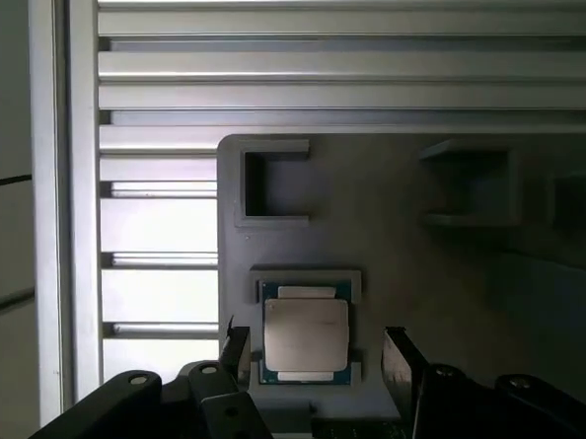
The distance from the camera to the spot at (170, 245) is 0.216 meters.
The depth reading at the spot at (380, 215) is 0.208 meters.
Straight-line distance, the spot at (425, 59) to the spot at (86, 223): 0.207 meters.
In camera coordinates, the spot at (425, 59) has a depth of 0.212 meters.
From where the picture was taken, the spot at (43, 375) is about 0.215 meters away.
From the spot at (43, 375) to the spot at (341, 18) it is 0.259 meters.
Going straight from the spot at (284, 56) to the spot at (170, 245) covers 0.121 meters.
